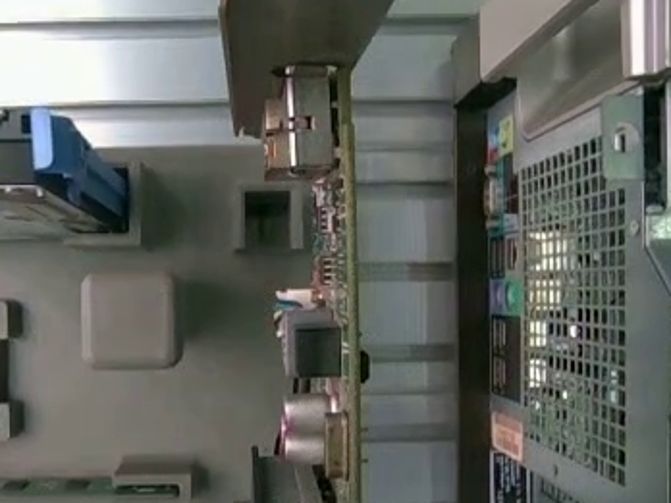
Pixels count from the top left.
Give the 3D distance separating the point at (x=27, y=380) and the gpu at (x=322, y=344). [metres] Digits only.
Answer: 0.267
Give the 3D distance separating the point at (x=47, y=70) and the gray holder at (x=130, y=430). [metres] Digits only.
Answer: 0.179
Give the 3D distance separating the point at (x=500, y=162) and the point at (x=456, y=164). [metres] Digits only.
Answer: 0.025
